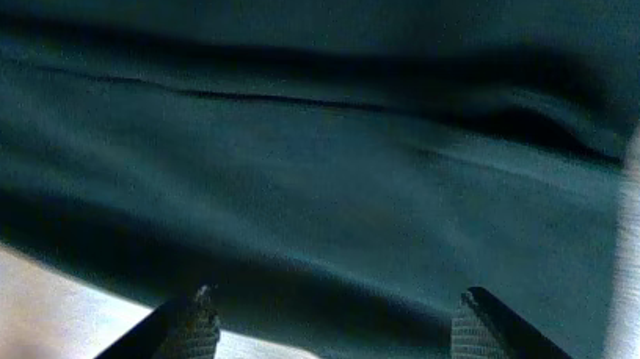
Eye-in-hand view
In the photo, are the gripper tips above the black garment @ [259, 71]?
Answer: no
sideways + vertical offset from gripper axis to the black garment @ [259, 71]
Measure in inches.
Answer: 0.8 inches to the left, then 1.0 inches up
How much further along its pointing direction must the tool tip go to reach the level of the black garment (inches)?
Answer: 2.6 inches
